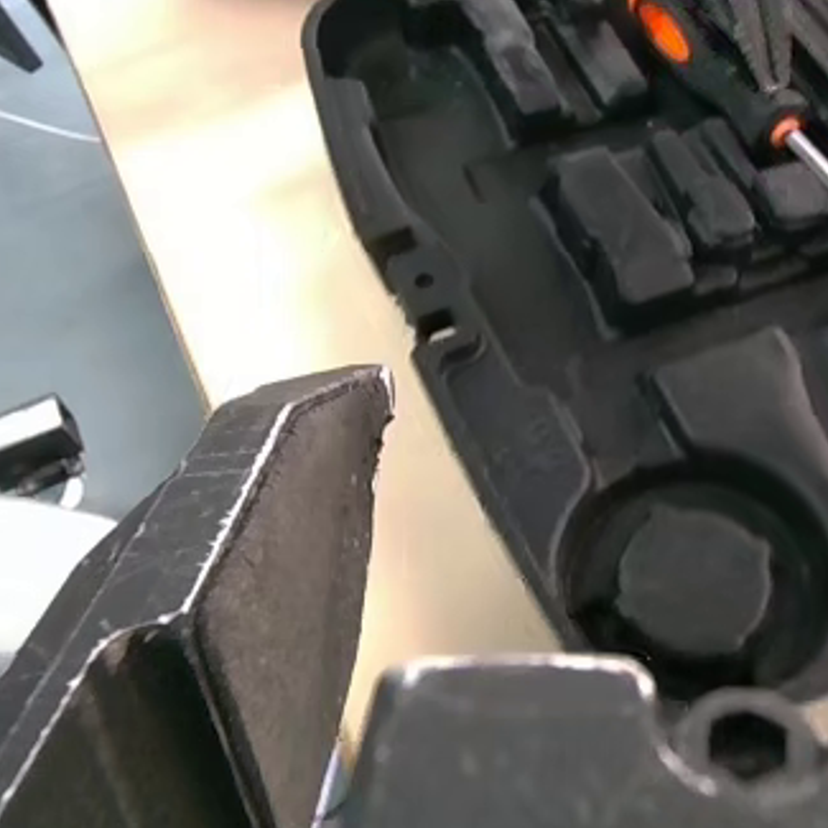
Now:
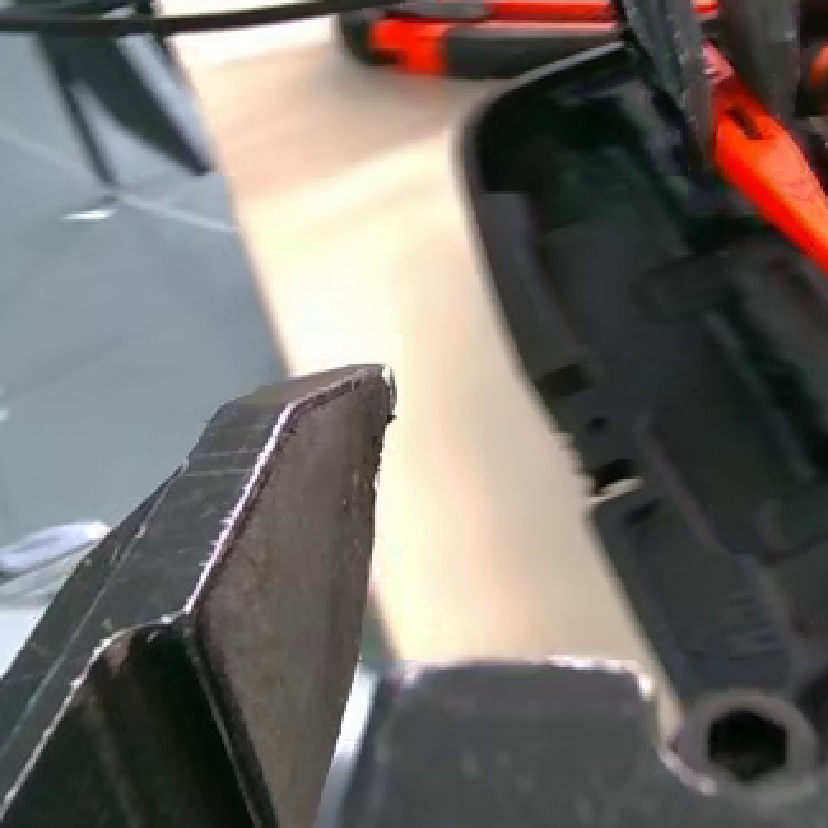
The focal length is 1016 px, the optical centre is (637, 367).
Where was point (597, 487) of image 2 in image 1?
[422, 335]
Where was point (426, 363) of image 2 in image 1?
[270, 231]
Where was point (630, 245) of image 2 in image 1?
[464, 136]
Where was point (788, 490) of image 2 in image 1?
[590, 348]
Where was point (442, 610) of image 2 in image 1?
hidden
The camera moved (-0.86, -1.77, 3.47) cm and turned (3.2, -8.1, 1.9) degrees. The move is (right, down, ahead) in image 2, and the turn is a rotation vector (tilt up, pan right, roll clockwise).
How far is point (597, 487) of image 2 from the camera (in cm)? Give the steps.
In image 1: (422, 335)
Lens distortion: small
With the camera's turn undone = (422, 335) rotated by (-3.2, 8.1, -1.9) degrees = (569, 397)
Shift in y = 397 − 487 = -90 px
Pixels from centre = 397 − 367 = 30 px
Depth = (focal length × move down − pixels from centre × move ahead) / shift = (1016 × (-1.77) − 30 × 3.47) / (-90) = (-1798.32 − 104.1) / (-90) = -1902.42 / (-90) = 21.1 cm
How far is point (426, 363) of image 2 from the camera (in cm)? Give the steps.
In image 1: (270, 231)
Lens distortion: small
With the camera's turn undone = (270, 231) rotated by (-3.2, 8.1, -1.9) degrees = (424, 302)
Shift in y = 302 − 363 = -61 px
Pixels from centre = 302 − 367 = -65 px
Depth = (focal length × move down − pixels from centre × move ahead) / shift = (1016 × (-1.77) − (-65) × 3.47) / (-61) = (-1798.32 − (-225.55)) / (-61) = -1572.77 / (-61) = 25.8 cm
